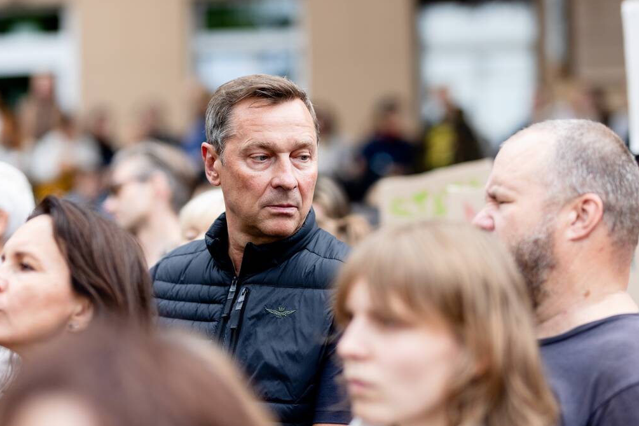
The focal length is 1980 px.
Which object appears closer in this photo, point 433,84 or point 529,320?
point 529,320

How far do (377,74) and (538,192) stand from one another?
1901cm

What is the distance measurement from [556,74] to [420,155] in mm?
1594

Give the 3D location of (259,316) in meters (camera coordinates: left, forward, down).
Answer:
(0.17, 5.71, 0.30)

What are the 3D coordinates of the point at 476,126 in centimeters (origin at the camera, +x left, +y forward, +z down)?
(-190, 2407, -105)

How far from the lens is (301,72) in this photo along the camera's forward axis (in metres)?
25.1

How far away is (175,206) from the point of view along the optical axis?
11.3 metres

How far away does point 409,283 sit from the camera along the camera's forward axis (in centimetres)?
365

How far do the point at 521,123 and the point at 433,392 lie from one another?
17.2 metres

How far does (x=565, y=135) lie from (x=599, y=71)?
55.7 feet

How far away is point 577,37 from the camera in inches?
882

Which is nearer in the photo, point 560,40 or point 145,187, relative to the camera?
point 145,187

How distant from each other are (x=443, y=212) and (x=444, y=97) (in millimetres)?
9705

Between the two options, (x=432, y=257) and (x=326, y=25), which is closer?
(x=432, y=257)

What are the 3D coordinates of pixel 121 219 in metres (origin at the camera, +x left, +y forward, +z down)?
(1.11, 11.09, 0.04)

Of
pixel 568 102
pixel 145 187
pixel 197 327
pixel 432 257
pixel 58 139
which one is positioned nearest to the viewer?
pixel 432 257

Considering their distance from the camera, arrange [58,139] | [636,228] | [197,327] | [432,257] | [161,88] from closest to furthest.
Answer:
[432,257] → [636,228] → [197,327] → [58,139] → [161,88]

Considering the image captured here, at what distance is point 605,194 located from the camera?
4.92m

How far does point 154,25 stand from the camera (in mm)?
25042

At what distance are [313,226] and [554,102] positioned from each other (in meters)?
11.6

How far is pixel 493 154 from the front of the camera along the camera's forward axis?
21.1m

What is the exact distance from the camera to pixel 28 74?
27.0 metres

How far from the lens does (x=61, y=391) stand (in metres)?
2.48
